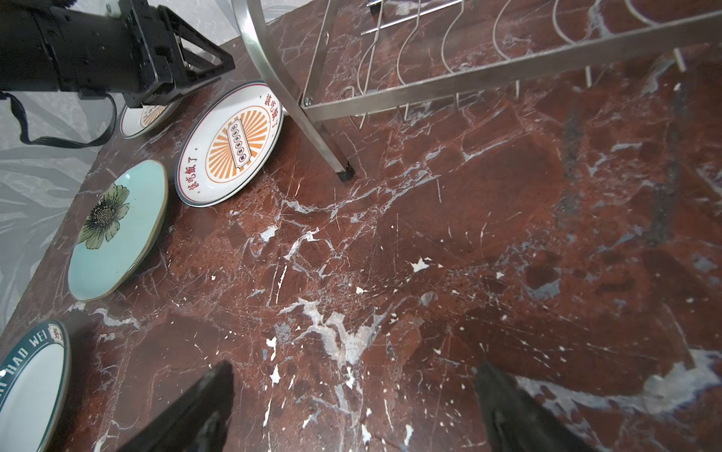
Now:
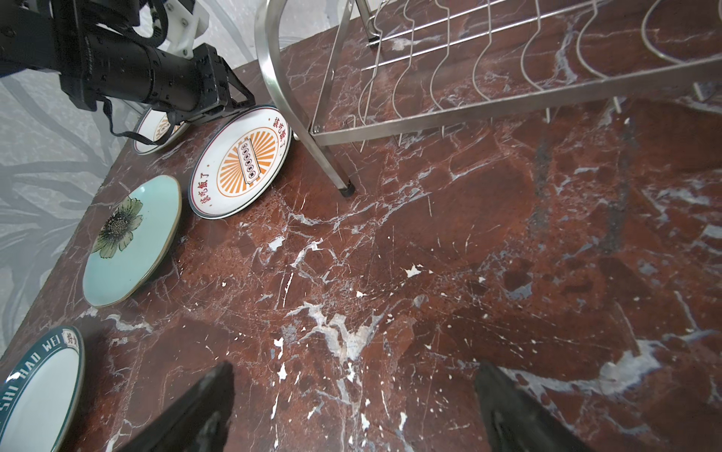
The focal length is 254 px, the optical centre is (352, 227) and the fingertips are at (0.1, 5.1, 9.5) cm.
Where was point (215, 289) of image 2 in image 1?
[204, 283]
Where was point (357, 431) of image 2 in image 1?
[357, 443]
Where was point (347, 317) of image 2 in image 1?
[346, 316]
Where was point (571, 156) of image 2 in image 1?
[608, 130]
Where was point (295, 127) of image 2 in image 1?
[285, 101]
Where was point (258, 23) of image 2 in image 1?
out of view
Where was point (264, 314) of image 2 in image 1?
[256, 310]
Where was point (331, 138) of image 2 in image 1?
[326, 111]
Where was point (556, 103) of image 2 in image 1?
[594, 61]
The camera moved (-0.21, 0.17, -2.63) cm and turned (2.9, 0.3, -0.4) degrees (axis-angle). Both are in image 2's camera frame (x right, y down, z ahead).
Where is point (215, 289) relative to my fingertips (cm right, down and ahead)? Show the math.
Same point in image 1: (204, 283)
Lens distortion: small
With the camera's turn undone = (204, 283) rotated by (-2.9, -0.3, 0.4) degrees = (200, 296)
Disparity in x = 200 - 215 = -15 px
Pixels from centre = 200 - 352 = -152 px
Depth = (focal length * move right - pixels from centre * move ahead) / disparity = (254 * (-0.21) - (-152) * (-2.63)) / (-15) = (-53.34 - 399.76) / (-15) = -453.1 / (-15) = 30.2 cm
Right of the camera ≈ -16.3 cm
Down from the camera ≈ 6.9 cm
Offset = (right, down, depth) - fingertips = (-16.3, 6.9, 30.2) - (0.1, 5.1, 9.5) = (-16.4, 1.8, 20.7) cm
If I closed now, would that point be between the fingertips? no
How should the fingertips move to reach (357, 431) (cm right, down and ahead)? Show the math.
Same point in image 1: (357, 443)
Lens distortion: small
With the camera's turn undone = (357, 443) rotated by (-2.9, -0.3, 0.4) degrees = (354, 466)
Disparity in y = 466 - 431 = 35 px
Pixels from centre = 466 - 227 = 239 px
Depth = (focal length * move down - pixels from centre * move ahead) / disparity = (254 * 0.17 - 239 * (-2.63)) / 35 = (43.18 - (-628.57)) / 35 = 671.75 / 35 = 19.2 cm
Right of the camera ≈ 0.3 cm
Down from the camera ≈ 14.4 cm
Offset = (right, down, depth) - fingertips = (0.3, 14.4, 19.2) - (0.1, 5.1, 9.5) = (0.2, 9.3, 9.7) cm
If I closed now, would that point be between the fingertips? no
